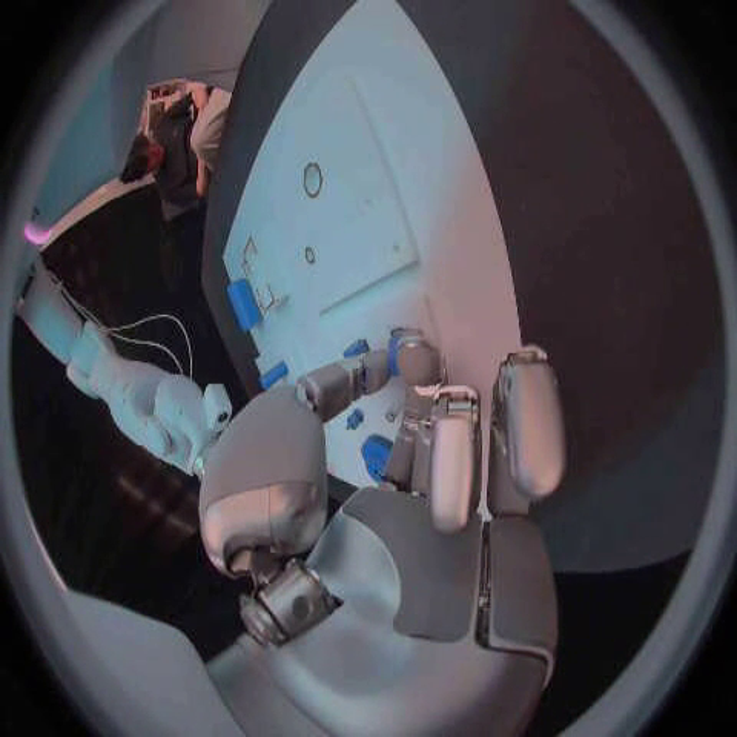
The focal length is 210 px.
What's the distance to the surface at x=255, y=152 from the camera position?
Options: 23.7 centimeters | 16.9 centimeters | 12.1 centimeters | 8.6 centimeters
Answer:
16.9 centimeters
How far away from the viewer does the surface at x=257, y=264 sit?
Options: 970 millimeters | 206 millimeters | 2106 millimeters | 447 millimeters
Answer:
206 millimeters
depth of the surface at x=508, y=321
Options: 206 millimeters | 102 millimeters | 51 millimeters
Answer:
102 millimeters
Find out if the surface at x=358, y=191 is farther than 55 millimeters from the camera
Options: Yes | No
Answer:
Yes
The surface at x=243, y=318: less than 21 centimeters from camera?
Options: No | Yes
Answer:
No
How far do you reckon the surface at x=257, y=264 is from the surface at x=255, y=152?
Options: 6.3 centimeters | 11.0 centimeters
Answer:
11.0 centimeters
